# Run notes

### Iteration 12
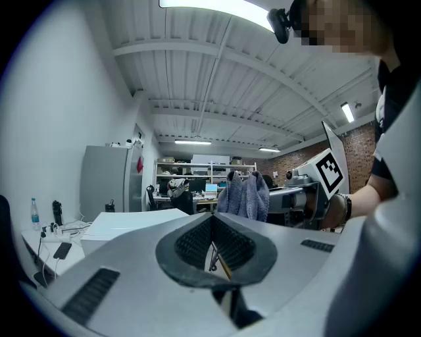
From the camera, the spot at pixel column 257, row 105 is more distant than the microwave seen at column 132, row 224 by 168 centimetres.
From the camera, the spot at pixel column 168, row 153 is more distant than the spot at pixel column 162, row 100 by 218 centimetres.

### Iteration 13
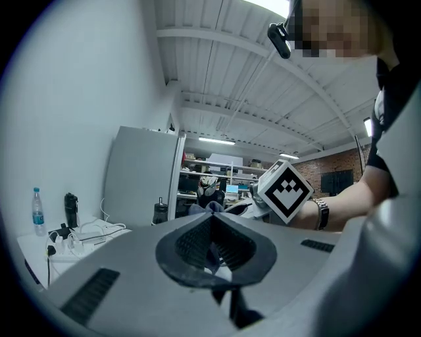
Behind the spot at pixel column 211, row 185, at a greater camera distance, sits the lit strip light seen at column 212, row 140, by 148 centimetres.

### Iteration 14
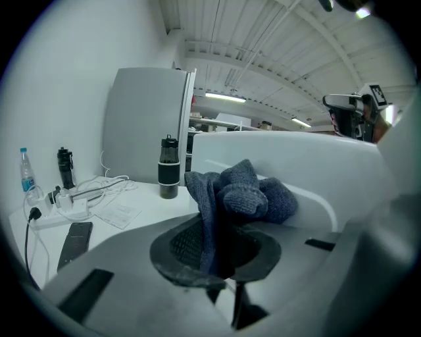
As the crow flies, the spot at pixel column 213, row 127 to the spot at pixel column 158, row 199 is 328 centimetres.
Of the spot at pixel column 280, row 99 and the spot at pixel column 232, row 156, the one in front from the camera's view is the spot at pixel column 232, row 156.
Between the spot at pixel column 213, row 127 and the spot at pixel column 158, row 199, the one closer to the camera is the spot at pixel column 158, row 199.

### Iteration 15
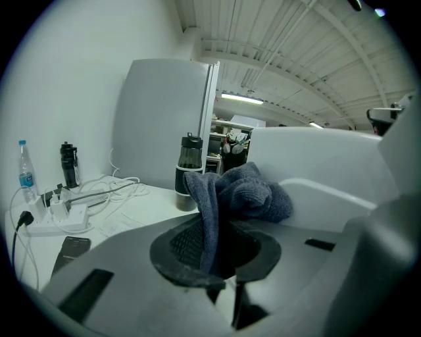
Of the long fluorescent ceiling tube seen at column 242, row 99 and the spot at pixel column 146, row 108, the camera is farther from the long fluorescent ceiling tube seen at column 242, row 99.
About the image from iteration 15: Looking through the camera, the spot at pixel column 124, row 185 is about 37 centimetres away.
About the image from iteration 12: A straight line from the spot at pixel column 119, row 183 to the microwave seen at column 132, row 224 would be 63 centimetres long.
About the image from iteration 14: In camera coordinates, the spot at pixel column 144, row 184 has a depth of 50 centimetres.
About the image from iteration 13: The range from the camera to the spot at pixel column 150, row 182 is 64 centimetres.
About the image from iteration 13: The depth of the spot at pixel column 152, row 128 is 126 centimetres.
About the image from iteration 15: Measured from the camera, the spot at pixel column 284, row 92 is 204 centimetres away.
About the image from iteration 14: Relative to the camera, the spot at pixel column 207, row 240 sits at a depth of 8 centimetres.
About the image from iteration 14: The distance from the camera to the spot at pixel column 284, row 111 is 317 centimetres.
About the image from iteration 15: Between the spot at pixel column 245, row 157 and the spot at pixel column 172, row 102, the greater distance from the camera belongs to the spot at pixel column 245, row 157.
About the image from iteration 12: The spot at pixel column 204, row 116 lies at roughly 226 centimetres from the camera.
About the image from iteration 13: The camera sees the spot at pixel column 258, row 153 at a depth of 410 centimetres.
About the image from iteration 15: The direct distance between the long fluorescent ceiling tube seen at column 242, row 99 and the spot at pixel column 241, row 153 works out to 191 centimetres.
